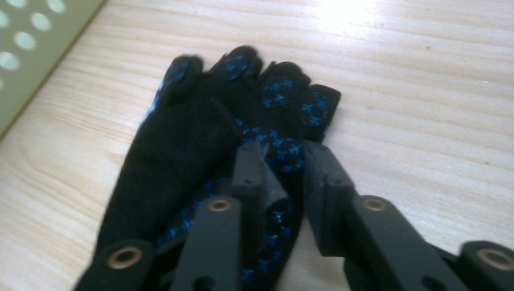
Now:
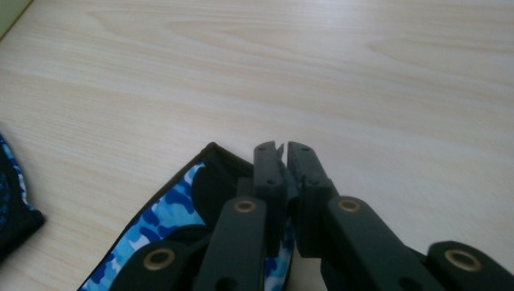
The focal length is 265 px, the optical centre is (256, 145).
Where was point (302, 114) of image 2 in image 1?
out of view
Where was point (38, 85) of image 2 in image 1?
out of view
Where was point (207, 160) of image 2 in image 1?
moved
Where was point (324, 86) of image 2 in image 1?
out of view
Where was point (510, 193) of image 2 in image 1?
out of view
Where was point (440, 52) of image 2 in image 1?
out of view
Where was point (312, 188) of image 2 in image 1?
on the gripper
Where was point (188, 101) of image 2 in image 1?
out of view
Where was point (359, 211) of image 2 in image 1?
on the gripper
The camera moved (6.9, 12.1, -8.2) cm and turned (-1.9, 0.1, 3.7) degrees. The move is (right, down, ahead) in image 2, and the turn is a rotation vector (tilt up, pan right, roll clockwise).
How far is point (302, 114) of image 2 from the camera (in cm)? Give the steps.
Match in image 1: out of view, so can't triangulate
Depth by eye: about 15.0 cm
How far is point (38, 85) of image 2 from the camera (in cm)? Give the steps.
Match in image 1: out of view, so can't triangulate
Depth by eye: about 19.5 cm
